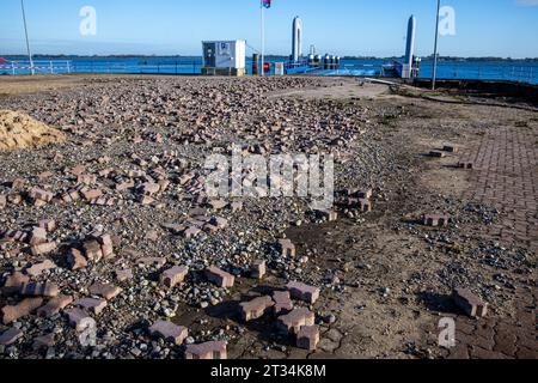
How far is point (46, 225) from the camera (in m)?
5.533
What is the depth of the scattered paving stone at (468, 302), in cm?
399.4
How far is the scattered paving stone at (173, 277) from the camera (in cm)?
444.9
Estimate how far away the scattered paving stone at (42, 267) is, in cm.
455.5
